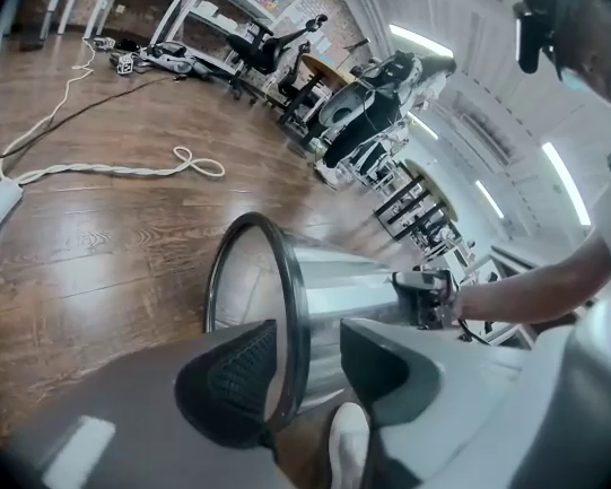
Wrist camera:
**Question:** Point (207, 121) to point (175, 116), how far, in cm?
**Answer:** 17.0cm.

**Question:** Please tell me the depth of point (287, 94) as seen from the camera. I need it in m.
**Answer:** 1.809m.

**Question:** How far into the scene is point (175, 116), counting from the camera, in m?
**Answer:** 0.505m.

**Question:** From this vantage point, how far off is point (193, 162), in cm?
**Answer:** 43.3cm.

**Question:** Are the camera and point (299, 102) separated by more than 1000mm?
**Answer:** Yep.

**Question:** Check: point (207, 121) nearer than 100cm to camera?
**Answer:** Yep.

